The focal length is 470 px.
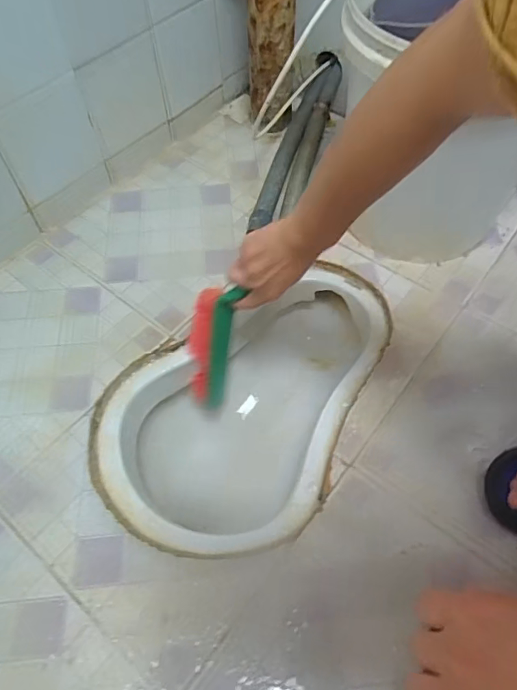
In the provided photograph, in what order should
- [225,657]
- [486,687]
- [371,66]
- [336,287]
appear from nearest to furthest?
[486,687] < [225,657] < [371,66] < [336,287]

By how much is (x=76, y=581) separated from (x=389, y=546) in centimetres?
33.1

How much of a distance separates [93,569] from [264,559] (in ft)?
0.589

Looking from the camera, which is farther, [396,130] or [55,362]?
[55,362]

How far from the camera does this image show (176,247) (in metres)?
0.757

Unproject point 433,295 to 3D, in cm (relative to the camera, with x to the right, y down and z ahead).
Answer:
(26.0, -7.3, 70.0)

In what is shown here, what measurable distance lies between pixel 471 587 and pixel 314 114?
77.6 centimetres

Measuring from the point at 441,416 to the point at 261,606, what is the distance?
30.5 centimetres

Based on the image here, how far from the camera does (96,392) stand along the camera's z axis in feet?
2.011

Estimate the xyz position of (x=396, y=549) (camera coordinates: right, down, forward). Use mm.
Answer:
(147, 218, 502)

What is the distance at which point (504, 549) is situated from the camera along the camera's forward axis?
1.638ft

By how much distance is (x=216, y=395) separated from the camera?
688 millimetres

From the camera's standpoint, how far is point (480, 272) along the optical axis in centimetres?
71.7

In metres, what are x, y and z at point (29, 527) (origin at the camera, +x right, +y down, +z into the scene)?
(-0.253, 0.201, 0.521)

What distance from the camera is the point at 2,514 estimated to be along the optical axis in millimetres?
528

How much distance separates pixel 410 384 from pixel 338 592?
0.267 metres

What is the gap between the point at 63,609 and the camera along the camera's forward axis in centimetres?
47.6

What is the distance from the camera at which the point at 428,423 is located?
0.582 m

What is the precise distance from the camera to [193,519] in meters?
0.733

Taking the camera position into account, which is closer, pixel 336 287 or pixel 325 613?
pixel 325 613

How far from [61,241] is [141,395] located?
314mm

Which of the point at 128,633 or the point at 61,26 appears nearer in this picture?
the point at 128,633

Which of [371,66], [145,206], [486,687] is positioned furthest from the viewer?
[145,206]
